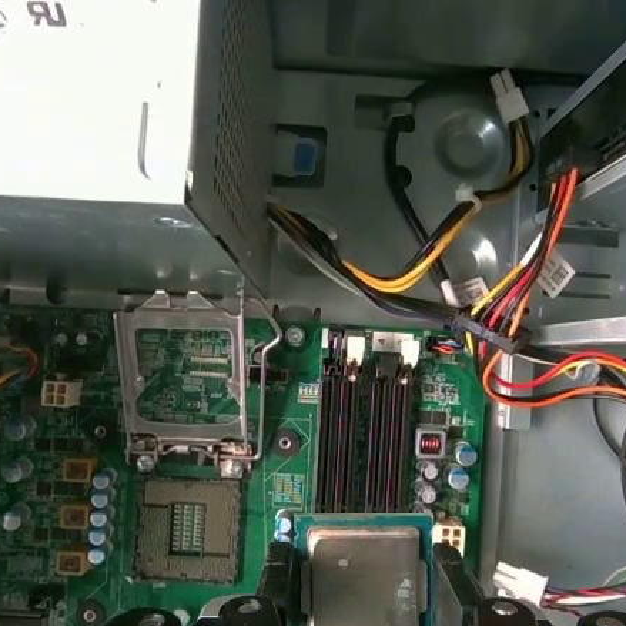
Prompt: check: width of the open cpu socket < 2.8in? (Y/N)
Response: Y

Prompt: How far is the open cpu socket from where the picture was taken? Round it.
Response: 9in

